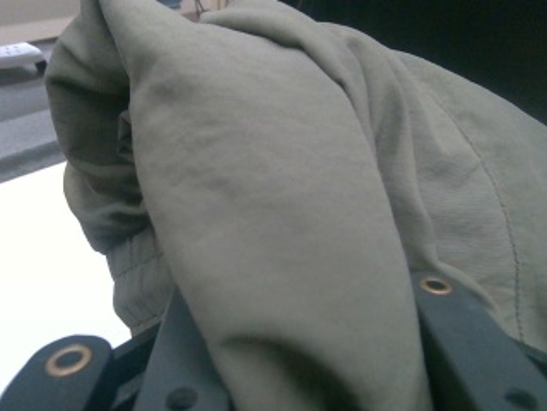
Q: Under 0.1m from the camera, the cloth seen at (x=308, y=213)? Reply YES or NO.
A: YES
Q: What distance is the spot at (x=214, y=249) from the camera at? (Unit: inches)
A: Around 2.5in.
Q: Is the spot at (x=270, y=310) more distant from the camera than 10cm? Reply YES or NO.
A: NO
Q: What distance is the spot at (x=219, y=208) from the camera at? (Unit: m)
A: Around 0.067m.
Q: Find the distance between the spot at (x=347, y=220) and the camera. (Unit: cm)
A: It's about 6.8cm away.
